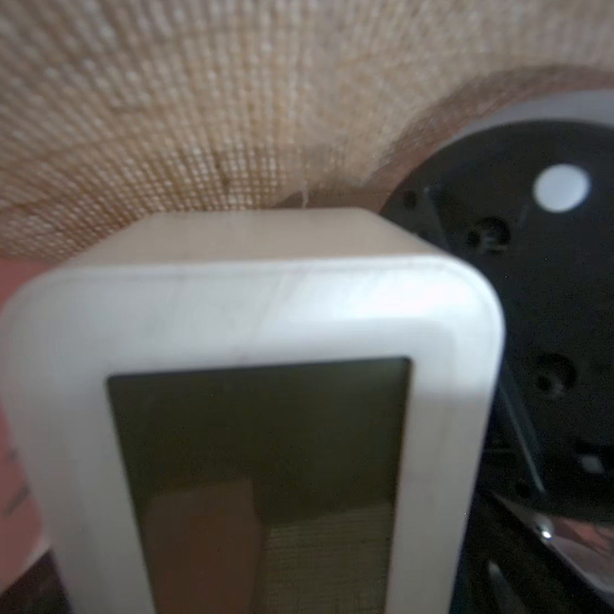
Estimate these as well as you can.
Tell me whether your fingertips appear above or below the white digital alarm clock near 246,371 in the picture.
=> In the picture, the fingertips are below the white digital alarm clock near 246,371.
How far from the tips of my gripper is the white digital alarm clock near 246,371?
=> I'd put it at 5.9 cm.
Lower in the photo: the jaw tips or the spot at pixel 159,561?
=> In the photo, the spot at pixel 159,561 appears lower than the jaw tips.
